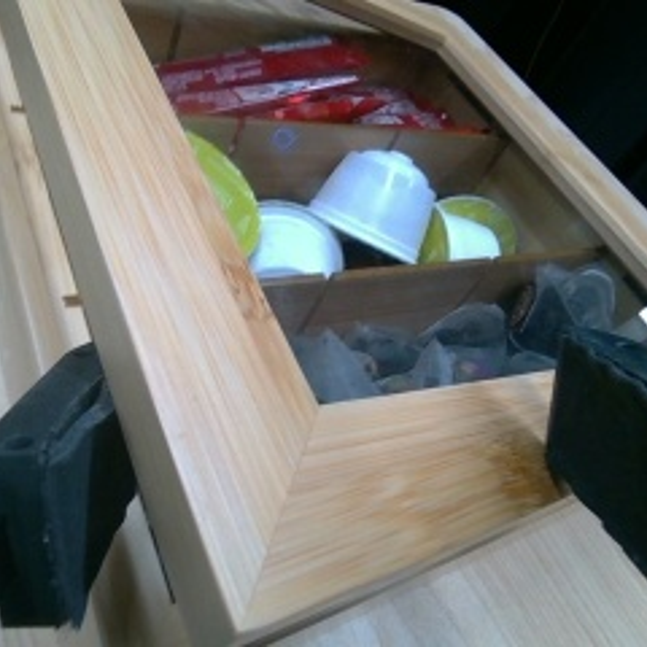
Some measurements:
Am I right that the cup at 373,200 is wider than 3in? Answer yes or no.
no

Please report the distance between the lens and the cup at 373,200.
about 8.2in

